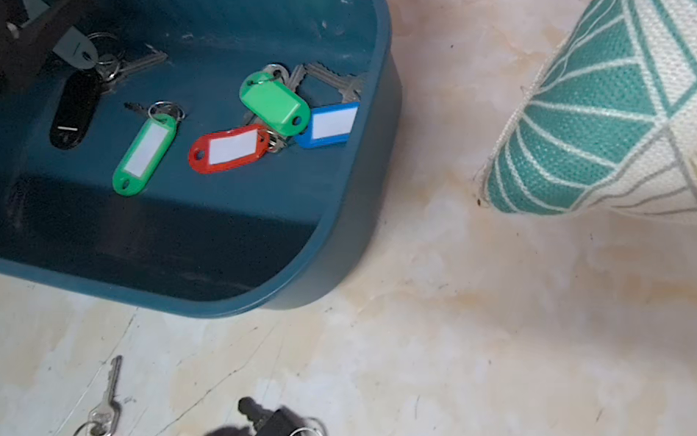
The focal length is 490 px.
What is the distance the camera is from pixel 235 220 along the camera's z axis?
0.295 m

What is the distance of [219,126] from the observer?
318 mm

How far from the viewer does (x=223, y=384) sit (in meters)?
0.271

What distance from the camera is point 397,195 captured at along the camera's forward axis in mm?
266

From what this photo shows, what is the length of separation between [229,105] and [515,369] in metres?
0.218

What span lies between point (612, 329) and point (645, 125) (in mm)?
112

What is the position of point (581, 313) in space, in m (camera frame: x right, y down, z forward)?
(0.108, 0.042, 0.214)

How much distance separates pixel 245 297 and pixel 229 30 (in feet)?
0.598

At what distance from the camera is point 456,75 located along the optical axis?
10.80 inches

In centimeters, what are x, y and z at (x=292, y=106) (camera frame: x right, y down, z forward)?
(-2.8, -5.8, 29.0)

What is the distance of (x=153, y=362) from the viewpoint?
289 mm

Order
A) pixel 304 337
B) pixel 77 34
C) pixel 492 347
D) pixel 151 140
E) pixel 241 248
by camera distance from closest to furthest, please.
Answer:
1. pixel 492 347
2. pixel 304 337
3. pixel 241 248
4. pixel 151 140
5. pixel 77 34

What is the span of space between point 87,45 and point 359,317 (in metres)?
0.243

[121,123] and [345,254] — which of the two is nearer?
[345,254]

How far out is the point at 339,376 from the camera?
25.0 centimetres

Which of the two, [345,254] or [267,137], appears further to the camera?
[267,137]

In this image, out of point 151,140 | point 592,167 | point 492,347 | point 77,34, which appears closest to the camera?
point 592,167

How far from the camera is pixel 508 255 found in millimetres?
235

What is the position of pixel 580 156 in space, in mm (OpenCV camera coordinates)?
(74, -18, 144)

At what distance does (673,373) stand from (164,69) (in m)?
0.332

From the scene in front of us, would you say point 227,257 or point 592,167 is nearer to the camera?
point 592,167

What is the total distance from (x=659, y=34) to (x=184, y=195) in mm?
261

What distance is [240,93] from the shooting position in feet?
1.049
